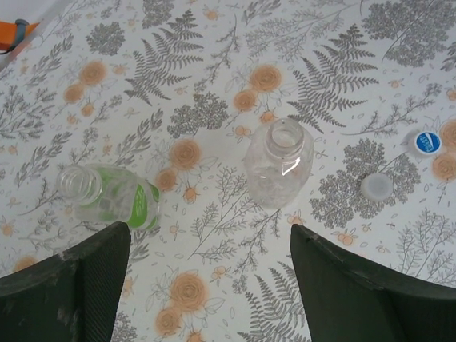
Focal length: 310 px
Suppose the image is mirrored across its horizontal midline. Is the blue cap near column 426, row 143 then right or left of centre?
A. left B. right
B. right
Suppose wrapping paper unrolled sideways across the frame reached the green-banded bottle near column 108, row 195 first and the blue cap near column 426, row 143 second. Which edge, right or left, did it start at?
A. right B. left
B. left
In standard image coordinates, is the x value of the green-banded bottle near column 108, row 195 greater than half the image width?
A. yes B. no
B. no
